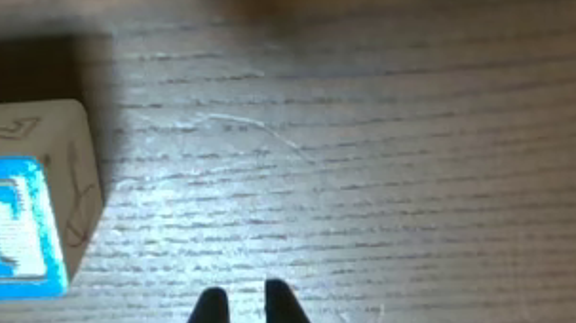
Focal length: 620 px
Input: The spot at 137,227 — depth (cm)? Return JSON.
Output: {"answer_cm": 14.7}
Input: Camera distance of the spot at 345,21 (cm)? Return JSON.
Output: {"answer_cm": 12.8}
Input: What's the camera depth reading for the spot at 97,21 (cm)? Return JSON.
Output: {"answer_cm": 12.6}
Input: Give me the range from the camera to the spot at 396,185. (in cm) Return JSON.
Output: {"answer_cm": 14.5}
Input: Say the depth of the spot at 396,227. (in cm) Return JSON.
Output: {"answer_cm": 15.0}
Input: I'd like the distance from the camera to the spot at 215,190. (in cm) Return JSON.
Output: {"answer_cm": 14.3}
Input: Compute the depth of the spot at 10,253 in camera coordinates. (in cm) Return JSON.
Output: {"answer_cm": 11.4}
